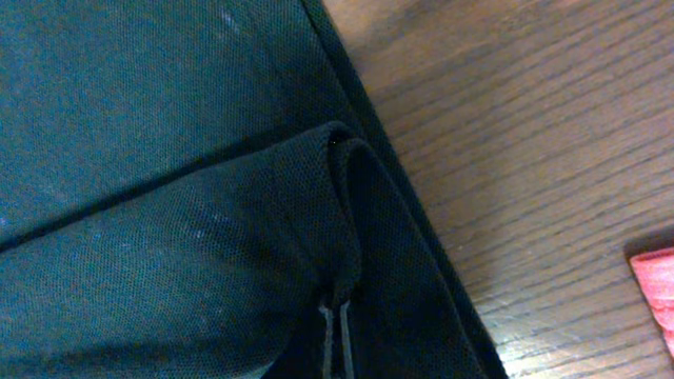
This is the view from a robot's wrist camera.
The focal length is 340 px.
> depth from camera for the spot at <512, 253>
Roughly 0.094 metres.
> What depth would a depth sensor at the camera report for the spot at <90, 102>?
Roughly 0.107 metres.
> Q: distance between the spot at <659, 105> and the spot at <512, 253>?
Roughly 0.051 metres.
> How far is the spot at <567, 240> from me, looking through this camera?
Roughly 0.091 metres.
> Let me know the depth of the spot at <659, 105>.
Roughly 0.084 metres.
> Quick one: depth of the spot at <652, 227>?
Roughly 0.087 metres.
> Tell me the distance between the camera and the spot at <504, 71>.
Roughly 0.089 metres.
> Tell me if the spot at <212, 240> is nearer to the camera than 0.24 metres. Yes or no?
Yes.
